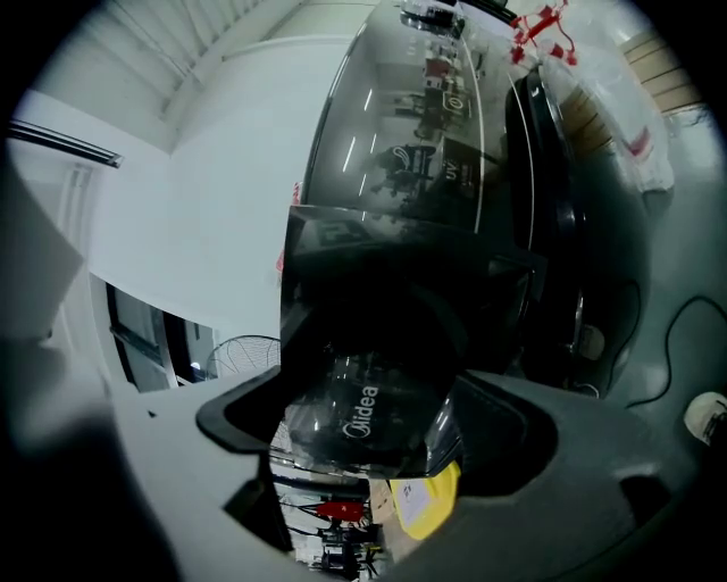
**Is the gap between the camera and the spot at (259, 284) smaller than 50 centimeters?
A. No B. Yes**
A

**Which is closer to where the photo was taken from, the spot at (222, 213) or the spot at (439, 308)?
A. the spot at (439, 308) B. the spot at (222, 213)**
A

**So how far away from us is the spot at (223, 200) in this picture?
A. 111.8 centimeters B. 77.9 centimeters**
B

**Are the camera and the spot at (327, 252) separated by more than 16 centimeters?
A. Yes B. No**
B

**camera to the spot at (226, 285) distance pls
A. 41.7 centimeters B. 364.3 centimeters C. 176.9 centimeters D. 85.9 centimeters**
D

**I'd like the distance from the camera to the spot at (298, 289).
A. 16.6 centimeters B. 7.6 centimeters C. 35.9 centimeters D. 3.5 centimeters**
B

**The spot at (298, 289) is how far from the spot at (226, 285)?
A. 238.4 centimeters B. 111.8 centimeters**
B

